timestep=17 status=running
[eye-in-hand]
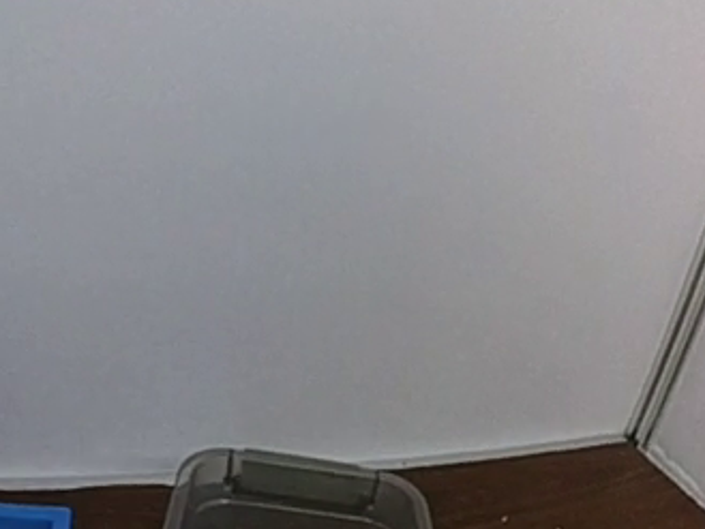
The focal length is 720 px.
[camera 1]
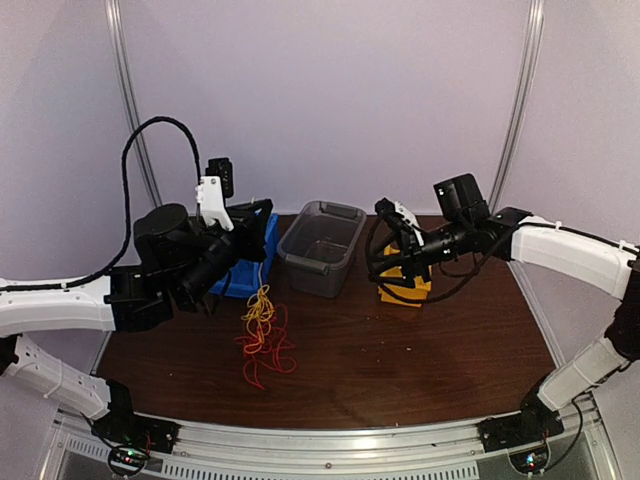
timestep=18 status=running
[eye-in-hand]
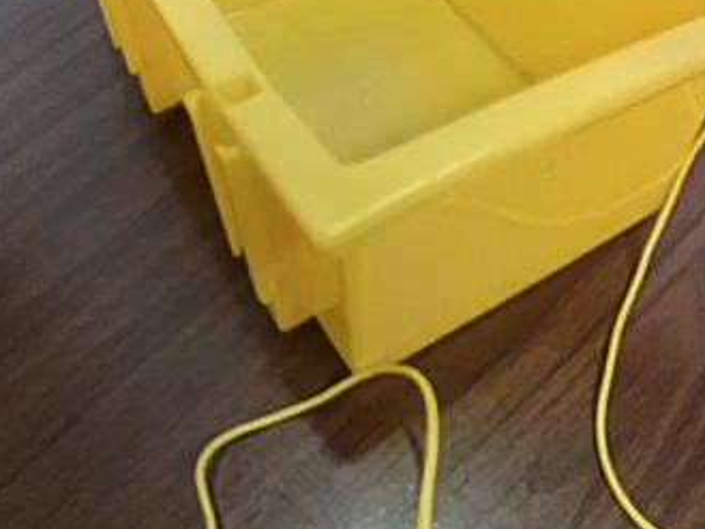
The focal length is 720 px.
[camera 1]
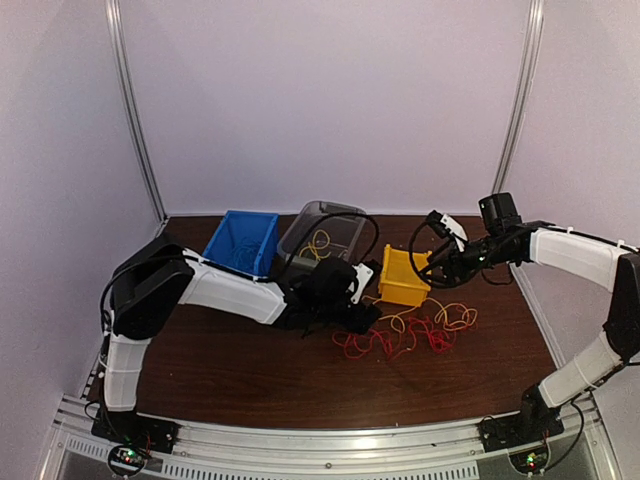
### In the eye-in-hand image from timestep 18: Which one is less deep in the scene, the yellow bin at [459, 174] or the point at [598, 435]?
yellow bin at [459, 174]

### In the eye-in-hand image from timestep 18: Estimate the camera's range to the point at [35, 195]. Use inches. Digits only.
8.3

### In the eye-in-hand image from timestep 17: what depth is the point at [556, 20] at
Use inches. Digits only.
25.0

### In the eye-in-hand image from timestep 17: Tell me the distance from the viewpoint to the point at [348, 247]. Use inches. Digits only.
25.8

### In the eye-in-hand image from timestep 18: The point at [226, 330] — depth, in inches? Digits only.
7.2

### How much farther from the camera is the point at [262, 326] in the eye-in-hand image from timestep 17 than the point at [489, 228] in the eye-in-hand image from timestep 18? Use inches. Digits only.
20.3

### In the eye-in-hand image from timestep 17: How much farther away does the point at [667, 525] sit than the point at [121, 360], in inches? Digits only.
3.6

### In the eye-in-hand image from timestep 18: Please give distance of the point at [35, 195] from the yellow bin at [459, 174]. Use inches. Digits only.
6.1

